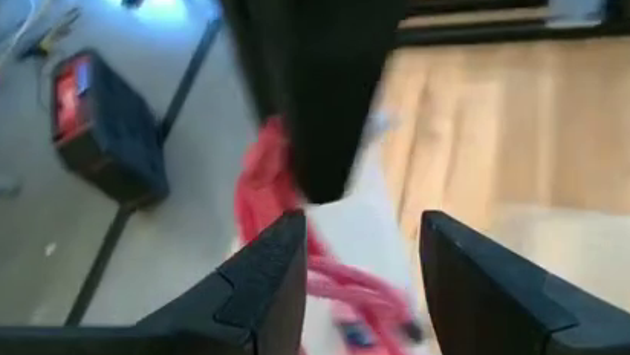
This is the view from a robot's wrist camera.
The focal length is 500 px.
Of the pair point (485,248) and point (110,156), the one farther out is point (110,156).
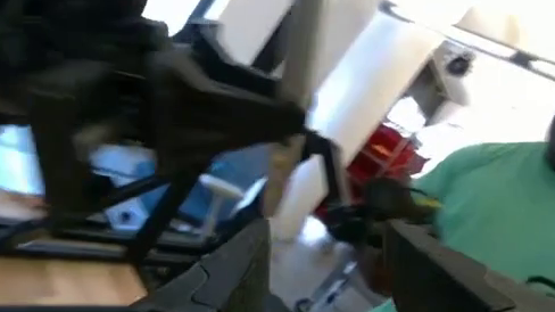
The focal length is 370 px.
Of the pair point (288,309) and point (81,277), the one farther out is point (288,309).
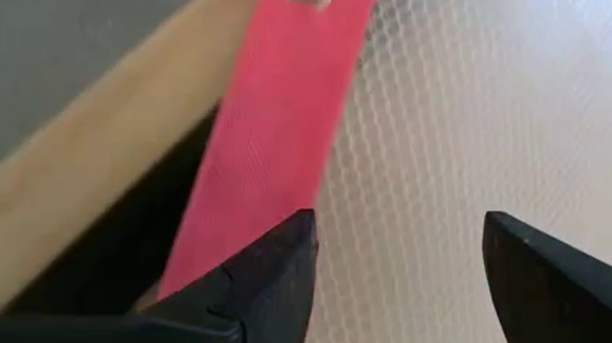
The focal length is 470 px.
Of the pair point (42,10) and point (358,320), the one farther out is point (358,320).
